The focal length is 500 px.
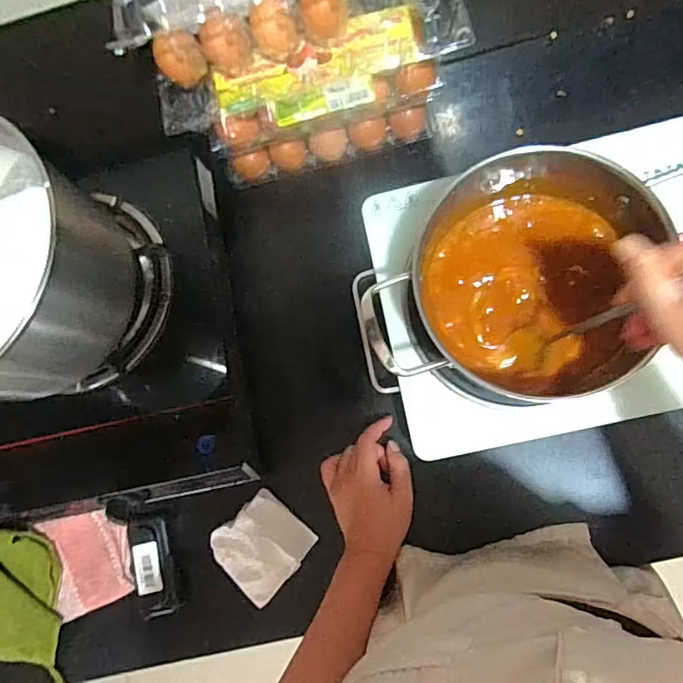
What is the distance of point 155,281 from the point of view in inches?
20.46

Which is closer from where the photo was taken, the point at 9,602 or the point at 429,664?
the point at 429,664

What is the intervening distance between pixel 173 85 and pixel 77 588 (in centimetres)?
53.4

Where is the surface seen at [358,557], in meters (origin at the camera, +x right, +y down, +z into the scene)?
(0.019, 0.210, 0.473)

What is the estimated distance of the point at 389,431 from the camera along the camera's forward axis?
0.539 meters

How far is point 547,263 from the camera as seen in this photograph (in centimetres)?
46.3

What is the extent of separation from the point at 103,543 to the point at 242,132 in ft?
1.544

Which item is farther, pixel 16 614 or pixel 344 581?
pixel 16 614

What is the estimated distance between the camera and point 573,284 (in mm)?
454

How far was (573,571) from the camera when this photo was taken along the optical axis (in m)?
0.402

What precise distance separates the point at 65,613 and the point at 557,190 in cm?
68.6

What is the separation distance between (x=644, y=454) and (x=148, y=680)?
56.56 inches

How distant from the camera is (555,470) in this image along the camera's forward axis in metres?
0.505

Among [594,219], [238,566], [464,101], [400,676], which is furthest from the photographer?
[464,101]

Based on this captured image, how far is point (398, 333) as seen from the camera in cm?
49.9

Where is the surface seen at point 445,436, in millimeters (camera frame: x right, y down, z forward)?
(109, 98, 498)

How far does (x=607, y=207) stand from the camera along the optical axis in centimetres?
45.1

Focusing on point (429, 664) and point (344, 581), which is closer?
point (429, 664)

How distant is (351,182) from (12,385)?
1.382ft

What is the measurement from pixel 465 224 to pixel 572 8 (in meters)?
0.320

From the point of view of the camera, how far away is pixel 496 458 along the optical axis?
0.520m

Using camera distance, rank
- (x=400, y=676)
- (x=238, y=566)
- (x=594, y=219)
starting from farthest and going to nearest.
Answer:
(x=238, y=566), (x=594, y=219), (x=400, y=676)

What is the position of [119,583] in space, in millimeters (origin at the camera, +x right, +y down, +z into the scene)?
(-240, 267, 564)
